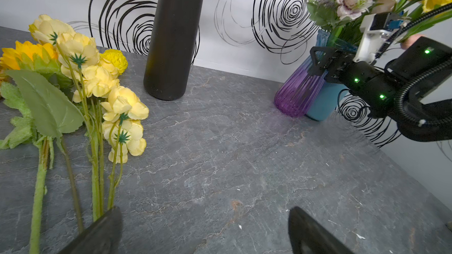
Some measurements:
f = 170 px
Q1. Looking at this image, would you say the gripper sits to the right of the yellow carnation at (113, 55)? Yes or no?
A1. Yes

Q2. Along the image's horizontal axis, which side of the black vase do the jaws fall on?
A2. Right

Q3. Starting at the black vase in the picture, would you move down or up to reach the yellow carnation?
A3. Down

Q4. Determine whether a 20 cm forward translation of the gripper moves the fingertips beyond the point level with the yellow carnation. Yes or no?
A4. No

